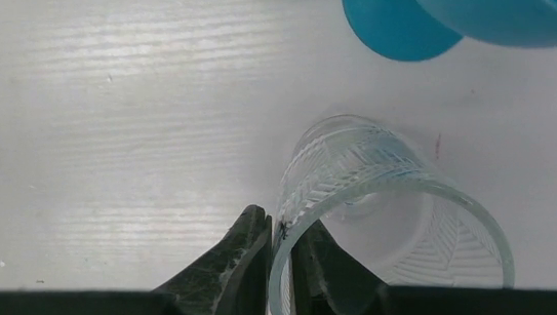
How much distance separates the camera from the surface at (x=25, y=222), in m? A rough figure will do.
Roughly 0.25 m from the viewpoint.
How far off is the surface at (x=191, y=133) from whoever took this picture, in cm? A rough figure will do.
It's 24 cm away.
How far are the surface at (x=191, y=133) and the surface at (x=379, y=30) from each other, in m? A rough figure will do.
0.11 m
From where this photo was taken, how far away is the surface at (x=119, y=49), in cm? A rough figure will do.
24 cm.
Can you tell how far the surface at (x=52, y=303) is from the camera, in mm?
Roughly 34 mm from the viewpoint.
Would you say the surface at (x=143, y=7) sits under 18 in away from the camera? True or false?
true
